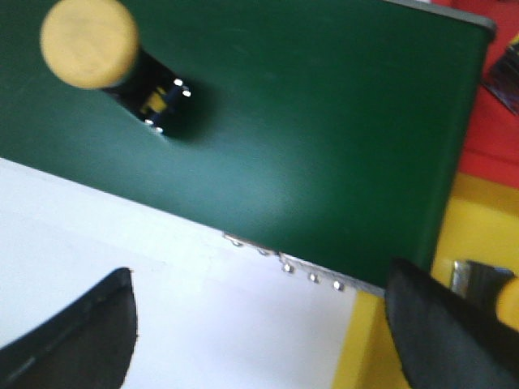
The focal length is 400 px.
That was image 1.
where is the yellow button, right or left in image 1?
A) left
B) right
A)

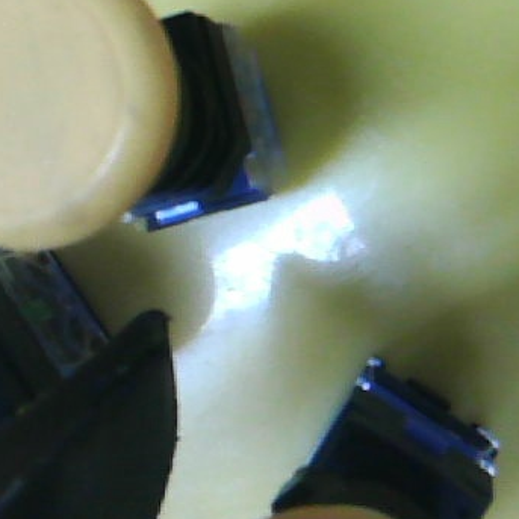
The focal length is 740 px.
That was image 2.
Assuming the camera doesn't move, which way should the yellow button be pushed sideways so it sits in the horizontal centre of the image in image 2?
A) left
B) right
B)

